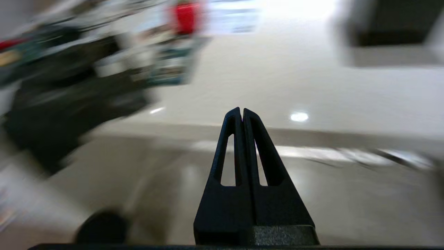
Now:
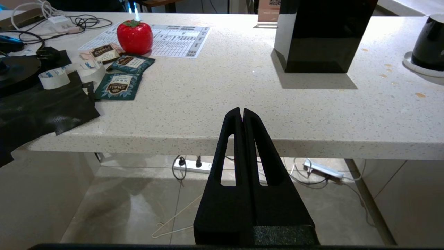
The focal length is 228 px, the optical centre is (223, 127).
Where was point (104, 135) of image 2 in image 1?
[159, 122]
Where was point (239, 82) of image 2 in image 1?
[300, 62]
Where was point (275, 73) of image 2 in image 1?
[347, 49]
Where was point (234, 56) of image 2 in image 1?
[295, 29]
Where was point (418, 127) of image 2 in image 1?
out of view
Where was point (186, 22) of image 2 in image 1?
out of view
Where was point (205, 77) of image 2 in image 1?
[262, 56]
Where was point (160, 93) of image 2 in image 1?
[213, 76]
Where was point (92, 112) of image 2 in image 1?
[148, 98]
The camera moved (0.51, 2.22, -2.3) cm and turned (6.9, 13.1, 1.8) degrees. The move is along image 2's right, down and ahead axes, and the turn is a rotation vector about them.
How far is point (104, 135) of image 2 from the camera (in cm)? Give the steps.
Match in image 1: (159, 122)
Lens distortion: small
Corrected for the turn = (159, 122) rotated by (-6.9, -13.1, -1.8) degrees = (97, 154)
Disparity in y = 154 − 135 = 19 px
Pixels from centre = 154 − 127 = 27 px
Depth = (focal length × move down − pixels from centre × move ahead) / disparity = (228 × 2.22 − 27 × (-2.3)) / 19 = (506.16 − (-62.1)) / 19 = 568.26 / 19 = 29.9 cm
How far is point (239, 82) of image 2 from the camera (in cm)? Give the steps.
Match in image 1: (300, 62)
Lens distortion: small
Corrected for the turn = (300, 62) rotated by (-6.9, -13.1, -1.8) degrees = (242, 92)
Disparity in y = 92 − 82 = 10 px
Pixels from centre = 92 − 127 = -35 px
Depth = (focal length × move down − pixels from centre × move ahead) / disparity = (228 × 2.22 − (-35) × (-2.3)) / 10 = (506.16 − 80.5) / 10 = 425.66 / 10 = 42.6 cm
